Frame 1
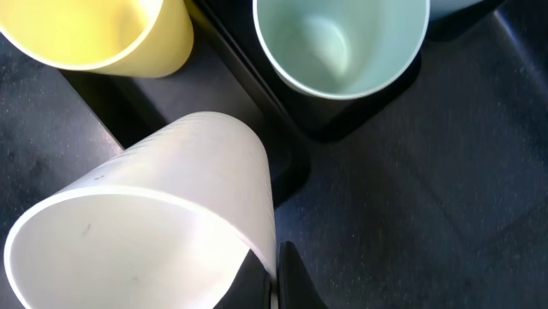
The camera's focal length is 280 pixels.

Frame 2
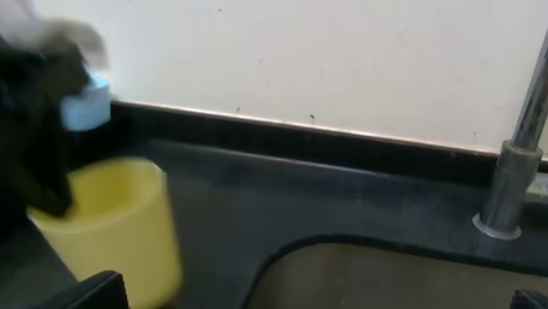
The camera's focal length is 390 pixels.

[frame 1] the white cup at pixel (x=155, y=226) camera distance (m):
0.11
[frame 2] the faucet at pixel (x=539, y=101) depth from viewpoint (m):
0.34
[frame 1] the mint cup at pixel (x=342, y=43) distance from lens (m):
0.19
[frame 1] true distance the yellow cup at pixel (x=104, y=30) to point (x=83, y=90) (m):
0.05
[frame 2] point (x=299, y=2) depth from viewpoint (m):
0.47
